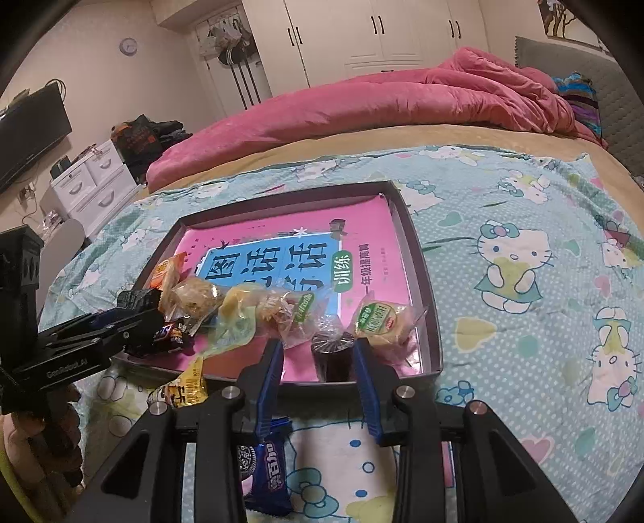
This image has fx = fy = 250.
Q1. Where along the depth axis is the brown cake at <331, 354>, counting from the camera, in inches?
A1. 5.4 inches

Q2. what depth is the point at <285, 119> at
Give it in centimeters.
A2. 51.6 centimeters

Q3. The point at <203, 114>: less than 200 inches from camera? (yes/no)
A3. Yes

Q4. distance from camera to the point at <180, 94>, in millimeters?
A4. 1840 millimeters

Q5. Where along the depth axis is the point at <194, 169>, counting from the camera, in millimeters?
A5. 548 millimeters

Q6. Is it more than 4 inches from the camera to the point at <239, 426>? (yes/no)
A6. No

